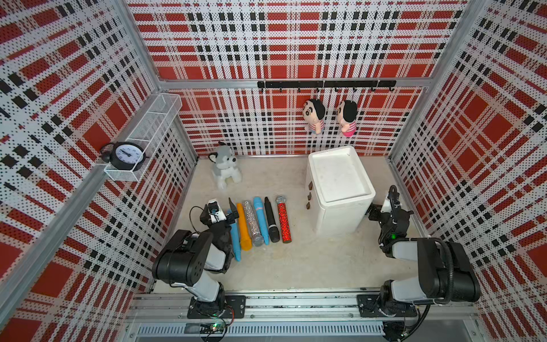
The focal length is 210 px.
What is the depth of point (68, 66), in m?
0.550
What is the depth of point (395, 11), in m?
0.736
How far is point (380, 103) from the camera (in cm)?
102.9
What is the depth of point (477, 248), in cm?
73.1
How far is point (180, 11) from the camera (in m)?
0.732
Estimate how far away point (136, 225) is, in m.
0.790
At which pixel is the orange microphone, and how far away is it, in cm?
(246, 240), 88.2 cm
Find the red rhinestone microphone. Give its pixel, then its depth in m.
(284, 225), 0.929 m
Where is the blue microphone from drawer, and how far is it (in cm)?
(257, 200), 102.2 cm
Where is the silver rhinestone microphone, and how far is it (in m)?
(257, 240), 0.869 m
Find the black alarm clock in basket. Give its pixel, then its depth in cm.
(130, 156), 65.3 cm
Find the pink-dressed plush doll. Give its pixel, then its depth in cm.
(346, 110), 95.5 cm
